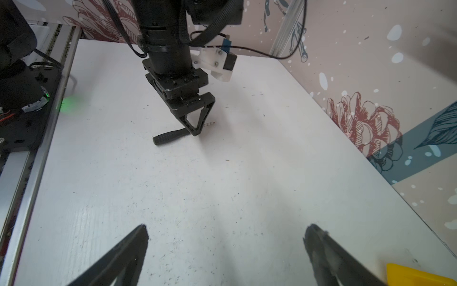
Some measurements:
Input: Exercise: find the lateral displacement from the fingertips to the screwdriver near [167, 138].
(A) 0.113 metres to the left (B) 0.113 metres to the right
Output: (A) 0.113 metres to the left
Input: What's the distance to the screwdriver near [167, 138] from the camera position?
(A) 0.311 metres (B) 1.311 metres (C) 0.639 metres
Output: (A) 0.311 metres
